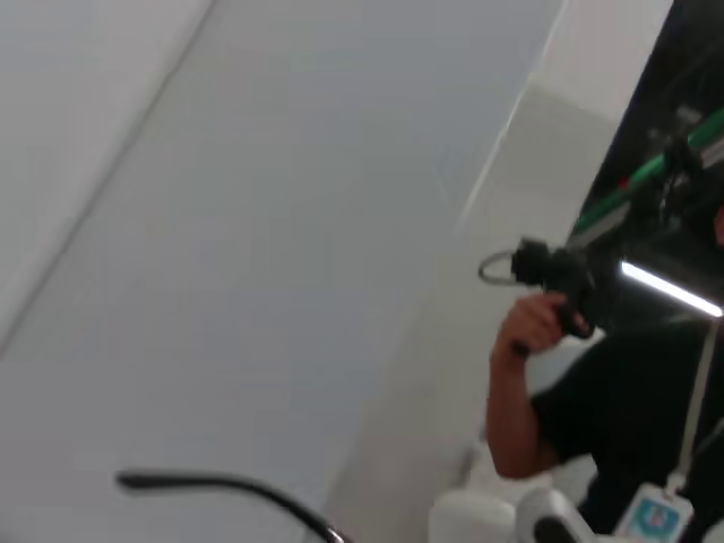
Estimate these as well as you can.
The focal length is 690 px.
Looking at this photo, what's the depth of the spot at [192, 509]?
Answer:
70.7 cm
Looking at this photo, what's the depth of the spot at [578, 40]?
Answer:
178.7 cm
Looking at this photo, what's the depth of the spot at [479, 238]?
Answer:
156.1 cm
